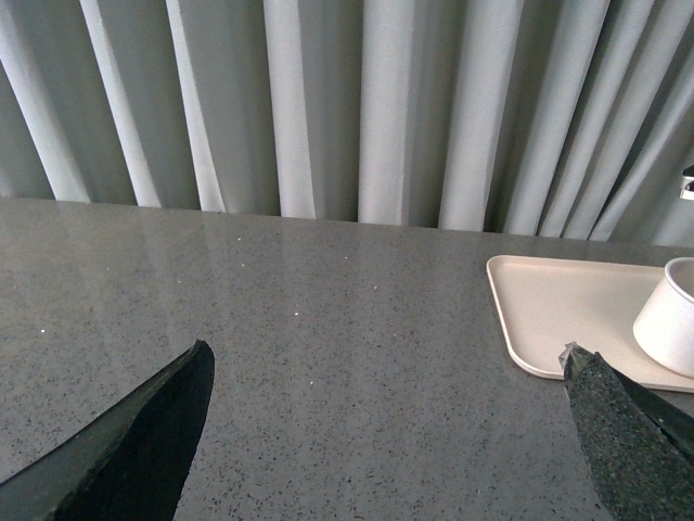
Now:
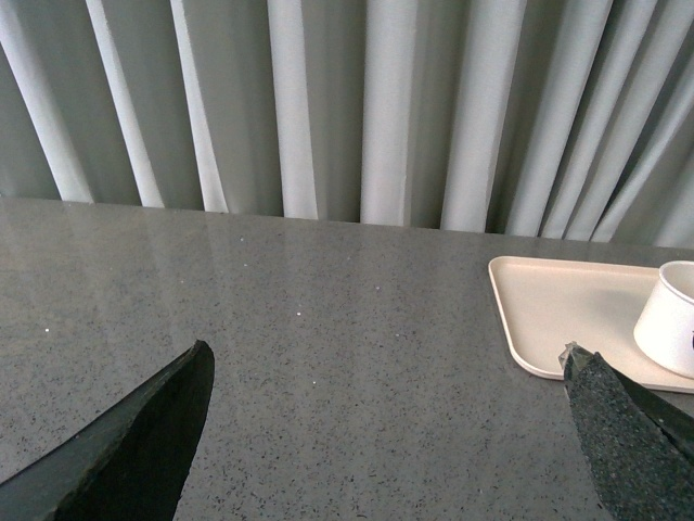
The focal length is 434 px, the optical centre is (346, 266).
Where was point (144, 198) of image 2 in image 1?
[140, 197]
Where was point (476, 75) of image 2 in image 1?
[474, 73]
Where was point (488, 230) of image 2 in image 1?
[486, 229]
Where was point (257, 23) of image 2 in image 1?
[254, 22]
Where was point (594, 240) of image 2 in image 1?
[592, 239]
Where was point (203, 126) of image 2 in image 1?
[200, 125]
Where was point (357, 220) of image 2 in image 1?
[355, 220]
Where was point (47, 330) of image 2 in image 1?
[43, 331]
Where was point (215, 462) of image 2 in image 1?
[211, 464]
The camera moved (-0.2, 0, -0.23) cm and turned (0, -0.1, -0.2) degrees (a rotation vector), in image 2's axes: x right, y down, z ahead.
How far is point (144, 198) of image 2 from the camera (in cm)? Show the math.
Match in image 1: (140, 197)
Lens distortion: small
With the camera's turn undone = (140, 197) rotated by (0, 0.1, 0.2) degrees = (141, 196)
Shift in x = 141 - 144 = -3 px, too small to triangulate
Depth ≈ 73.2 cm
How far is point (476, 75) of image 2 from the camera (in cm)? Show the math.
Match in image 1: (474, 73)
Lens distortion: small
With the camera's turn undone = (474, 73) rotated by (0, 0.1, 0.2) degrees = (475, 73)
Shift in y = 73 - 75 = -2 px, too small to triangulate
Depth ≈ 56.4 cm
